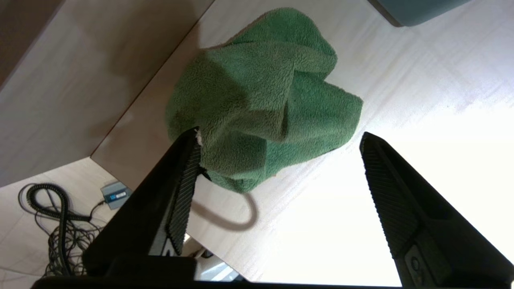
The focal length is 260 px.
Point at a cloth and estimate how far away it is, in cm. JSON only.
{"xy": [261, 104], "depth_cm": 19.7}
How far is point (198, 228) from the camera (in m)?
0.295
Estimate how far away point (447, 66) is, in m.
0.273
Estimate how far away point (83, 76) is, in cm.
16.6
